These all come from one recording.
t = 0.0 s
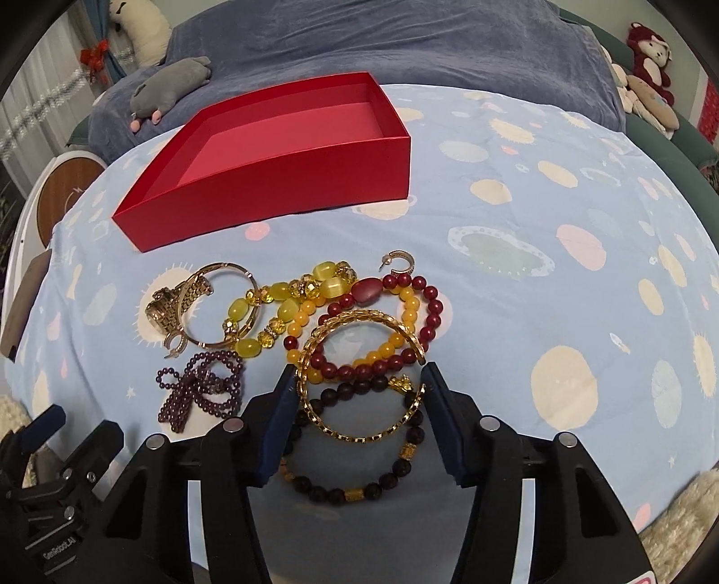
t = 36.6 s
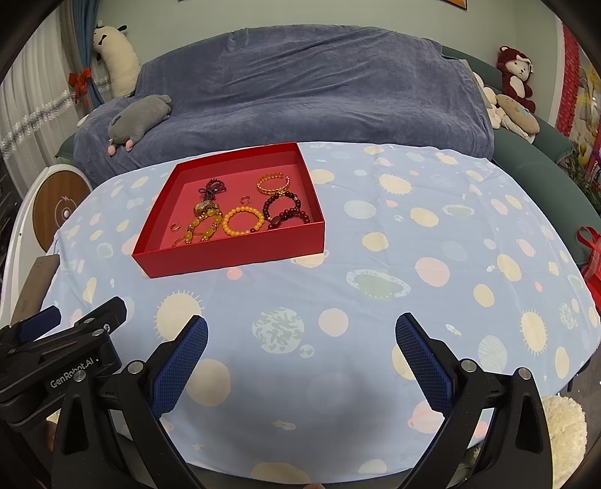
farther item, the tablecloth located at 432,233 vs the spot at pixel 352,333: tablecloth located at 432,233
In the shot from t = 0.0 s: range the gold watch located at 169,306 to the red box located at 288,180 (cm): 11.3
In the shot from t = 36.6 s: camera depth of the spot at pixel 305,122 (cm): 83.3
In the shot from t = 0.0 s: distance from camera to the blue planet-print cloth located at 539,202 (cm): 18.4
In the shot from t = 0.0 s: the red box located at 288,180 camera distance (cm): 16.5
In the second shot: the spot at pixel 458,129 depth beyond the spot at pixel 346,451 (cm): 67.5
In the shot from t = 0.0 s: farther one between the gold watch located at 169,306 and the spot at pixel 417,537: gold watch located at 169,306
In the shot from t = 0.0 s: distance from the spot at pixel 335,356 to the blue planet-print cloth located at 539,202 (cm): 19.9
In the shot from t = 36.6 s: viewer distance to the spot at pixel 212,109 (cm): 104.1
